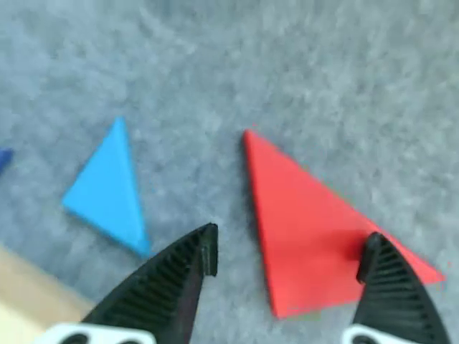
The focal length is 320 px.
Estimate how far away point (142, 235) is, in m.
0.111
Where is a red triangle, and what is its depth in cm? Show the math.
Location: (313, 234)
Edge pixels: (271, 301), (346, 203)
Span in the image = √((346 - 271)² + (301 - 203)²) = 123 px
Actual span ≈ 4.4 cm
Distance = focal length × actual span / span in the image = 320 × 4.4 / 123 = 11.4 cm
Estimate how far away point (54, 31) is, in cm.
11.5
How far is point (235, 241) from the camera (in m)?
0.121
